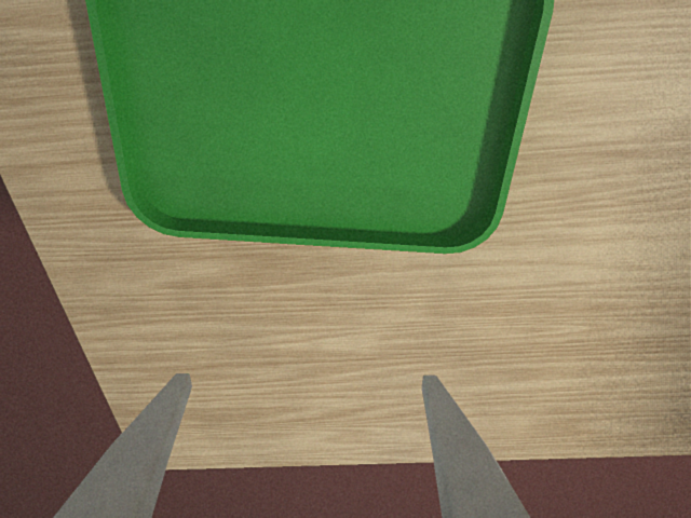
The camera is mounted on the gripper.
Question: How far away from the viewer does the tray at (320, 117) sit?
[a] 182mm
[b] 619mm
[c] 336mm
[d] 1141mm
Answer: c

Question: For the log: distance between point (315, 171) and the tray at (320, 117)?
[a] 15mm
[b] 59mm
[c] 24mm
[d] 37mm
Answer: d

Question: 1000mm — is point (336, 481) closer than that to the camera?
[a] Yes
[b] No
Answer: b

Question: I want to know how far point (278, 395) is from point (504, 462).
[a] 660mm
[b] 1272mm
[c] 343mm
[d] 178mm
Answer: b

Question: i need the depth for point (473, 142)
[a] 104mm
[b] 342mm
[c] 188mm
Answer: b

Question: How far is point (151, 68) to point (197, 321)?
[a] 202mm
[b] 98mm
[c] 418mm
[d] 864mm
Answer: a

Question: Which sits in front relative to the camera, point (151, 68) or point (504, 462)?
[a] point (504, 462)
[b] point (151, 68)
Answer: b

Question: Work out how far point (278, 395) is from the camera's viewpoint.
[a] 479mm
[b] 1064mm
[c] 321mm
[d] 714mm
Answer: a

